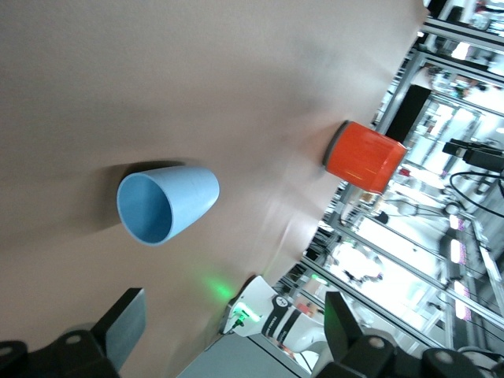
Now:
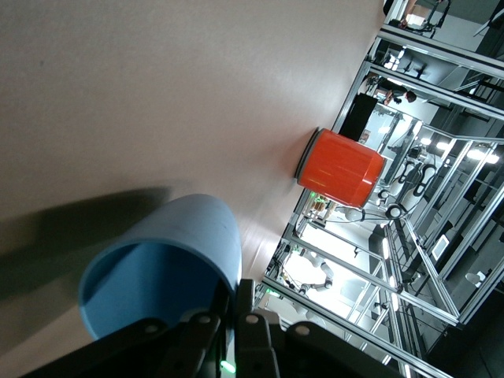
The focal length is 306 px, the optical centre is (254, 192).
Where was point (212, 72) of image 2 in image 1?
[210, 90]
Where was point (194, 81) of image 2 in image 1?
[198, 97]
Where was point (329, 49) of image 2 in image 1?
[339, 55]
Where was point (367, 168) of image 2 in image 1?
[386, 158]
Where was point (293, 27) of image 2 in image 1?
[282, 51]
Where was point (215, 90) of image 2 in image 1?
[214, 100]
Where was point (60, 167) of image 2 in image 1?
[126, 142]
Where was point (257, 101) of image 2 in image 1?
[256, 104]
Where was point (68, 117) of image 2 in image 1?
[129, 120]
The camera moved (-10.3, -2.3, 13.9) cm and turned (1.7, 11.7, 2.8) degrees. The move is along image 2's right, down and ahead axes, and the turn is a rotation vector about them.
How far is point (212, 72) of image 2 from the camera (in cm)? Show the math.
In image 1: (210, 90)
Lens distortion: small
Without the rotation = (210, 90) rotated by (-1.7, -11.7, -2.8) degrees = (139, 99)
Parallax in x = 139 - 212 = -73 px
Pixels from centre = 139 - 254 = -115 px
Depth = (focal length * move right - pixels from centre * move ahead) / parallax = (306 * (-10.3) - (-115) * 13.9) / (-73) = (-3151.8 - (-1598.5)) / (-73) = -1553.3 / (-73) = 21.3 cm
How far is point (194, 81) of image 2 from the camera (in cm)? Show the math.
In image 1: (198, 97)
Lens distortion: small
Without the rotation = (198, 97) rotated by (-1.7, -11.7, -2.8) degrees = (126, 106)
Parallax in x = 126 - 194 = -68 px
Pixels from centre = 126 - 254 = -128 px
Depth = (focal length * move right - pixels from centre * move ahead) / parallax = (306 * (-10.3) - (-128) * 13.9) / (-68) = (-3151.8 - (-1779.2)) / (-68) = -1372.6 / (-68) = 20.2 cm
